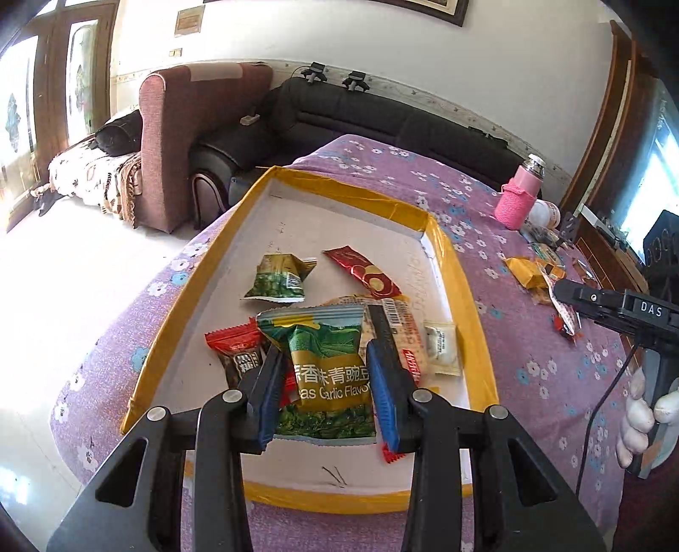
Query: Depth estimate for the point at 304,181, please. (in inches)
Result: about 12 inches
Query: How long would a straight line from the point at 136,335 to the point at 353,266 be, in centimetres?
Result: about 20 centimetres
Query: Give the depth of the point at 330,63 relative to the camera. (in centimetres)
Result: about 132 centimetres
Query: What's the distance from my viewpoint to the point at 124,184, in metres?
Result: about 1.07 metres
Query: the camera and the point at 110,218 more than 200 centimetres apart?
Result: no
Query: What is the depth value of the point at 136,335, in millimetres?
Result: about 158 millimetres
